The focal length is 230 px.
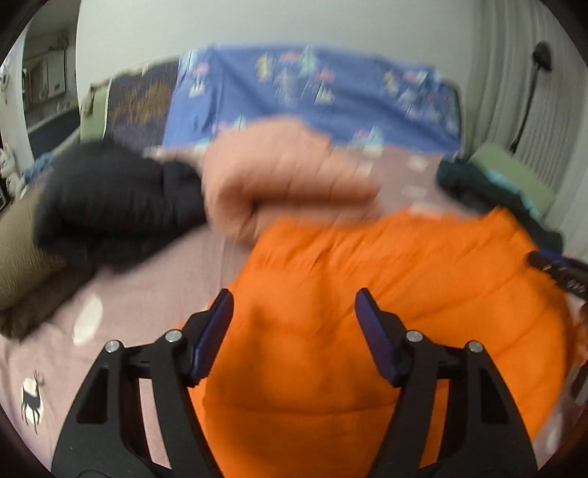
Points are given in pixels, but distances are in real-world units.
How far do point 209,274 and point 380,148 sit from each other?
2.421 ft

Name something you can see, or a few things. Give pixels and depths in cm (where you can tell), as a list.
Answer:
- orange quilted jacket (386, 293)
- peach padded garment (279, 176): 23.1 cm
- pink bedspread (154, 279): 22.7 cm
- black jacket (110, 205): 18.2 cm

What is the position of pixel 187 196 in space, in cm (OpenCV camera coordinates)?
(-14.0, -4.9, 27.2)

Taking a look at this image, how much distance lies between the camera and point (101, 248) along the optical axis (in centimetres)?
19.1

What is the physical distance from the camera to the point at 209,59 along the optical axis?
76.5cm

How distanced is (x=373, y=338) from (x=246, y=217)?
193 mm

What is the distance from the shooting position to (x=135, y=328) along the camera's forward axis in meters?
0.178

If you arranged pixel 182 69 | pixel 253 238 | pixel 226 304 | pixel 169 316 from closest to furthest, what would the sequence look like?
1. pixel 226 304
2. pixel 169 316
3. pixel 253 238
4. pixel 182 69

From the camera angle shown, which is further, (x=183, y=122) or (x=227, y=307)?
(x=183, y=122)

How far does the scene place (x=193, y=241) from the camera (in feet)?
0.898

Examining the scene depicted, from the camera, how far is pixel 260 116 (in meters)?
0.867

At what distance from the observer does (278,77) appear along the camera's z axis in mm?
819

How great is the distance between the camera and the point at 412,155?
68.7cm

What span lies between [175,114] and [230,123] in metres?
0.261

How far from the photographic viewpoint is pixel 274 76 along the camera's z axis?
0.818m

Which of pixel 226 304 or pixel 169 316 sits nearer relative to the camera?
pixel 226 304

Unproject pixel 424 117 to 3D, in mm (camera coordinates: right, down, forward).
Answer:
(644, -575, 874)

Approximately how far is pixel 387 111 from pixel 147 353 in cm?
112.9
